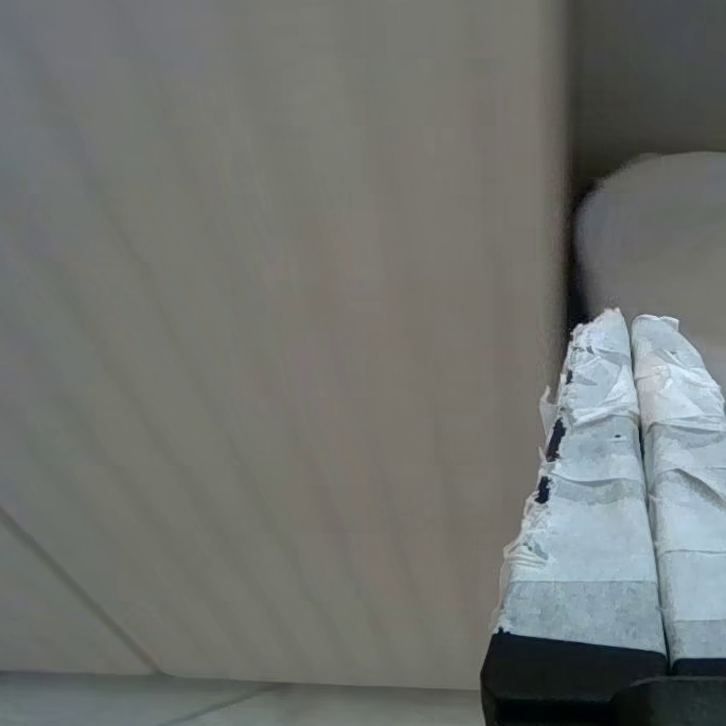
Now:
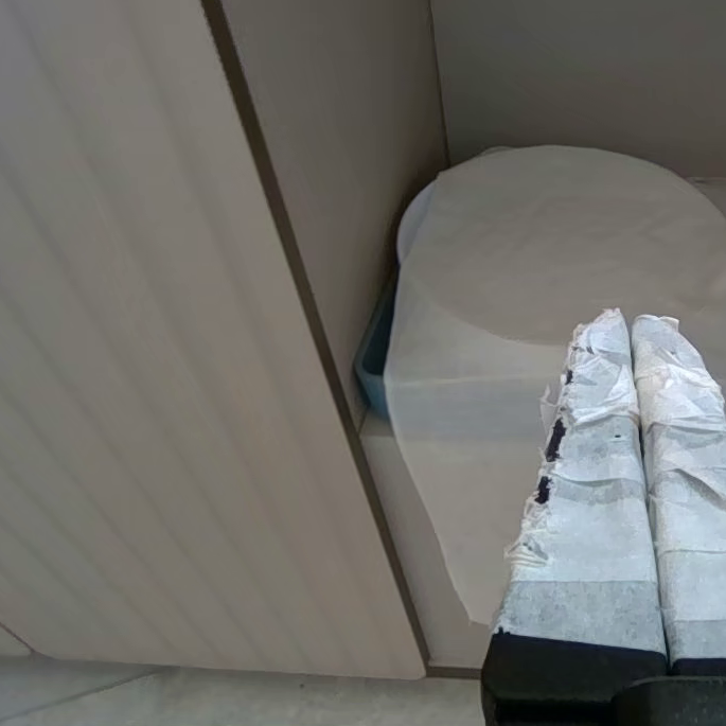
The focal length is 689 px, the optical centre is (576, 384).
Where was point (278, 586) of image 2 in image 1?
[434, 601]
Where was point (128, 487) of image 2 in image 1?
[311, 504]
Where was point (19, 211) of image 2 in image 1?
[284, 230]
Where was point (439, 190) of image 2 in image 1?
[600, 199]
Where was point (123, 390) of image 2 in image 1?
[336, 408]
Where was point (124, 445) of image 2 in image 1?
[319, 463]
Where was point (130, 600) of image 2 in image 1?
[276, 617]
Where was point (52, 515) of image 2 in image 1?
[222, 534]
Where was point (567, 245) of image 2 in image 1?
out of view
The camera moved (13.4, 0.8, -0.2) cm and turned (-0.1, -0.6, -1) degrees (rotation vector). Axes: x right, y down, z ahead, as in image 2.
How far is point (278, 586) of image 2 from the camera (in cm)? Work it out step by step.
Same point in image 1: (434, 601)
Lens distortion: small
Corrected for the turn = (434, 601) rotated by (0.1, 0.6, 1) degrees = (438, 597)
Disparity in x = 438 - 278 = 160 px
Pixels from centre = 438 - 576 = -138 px
Depth = (focal length · move right - pixels from centre · move ahead) / disparity = (689 · 13.4 - (-138) · (-0.2)) / 160 = (9232.6 - 27.6) / 160 = 9205 / 160 = 57.5 cm
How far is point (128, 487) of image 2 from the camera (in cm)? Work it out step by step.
Same point in image 1: (311, 504)
Lens distortion: small
Corrected for the turn = (311, 504) rotated by (0.1, 0.6, 1) degrees = (317, 498)
Disparity in x = 317 - 128 = 189 px
Pixels from centre = 317 - 576 = -259 px
Depth = (focal length · move right - pixels from centre · move ahead) / disparity = (689 · 13.4 - (-259) · (-0.2)) / 189 = (9232.6 - 51.8) / 189 = 9180.8 / 189 = 48.6 cm
